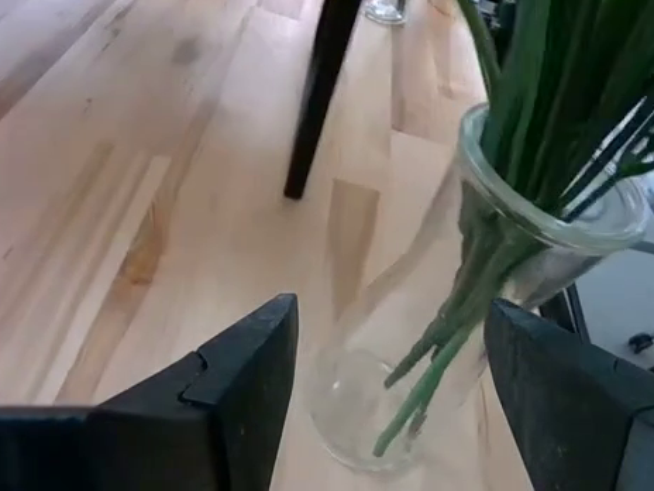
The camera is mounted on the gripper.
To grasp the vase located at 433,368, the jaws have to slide right.
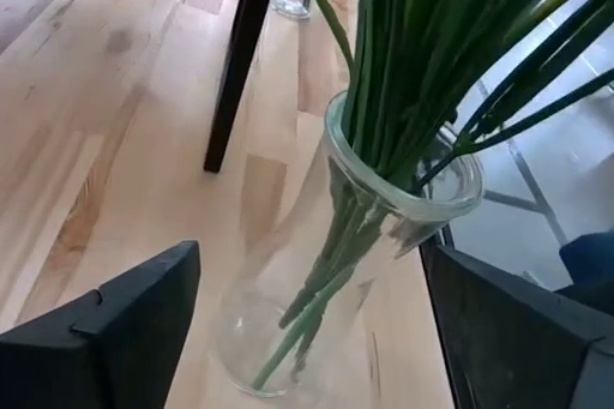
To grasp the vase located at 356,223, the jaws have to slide right.
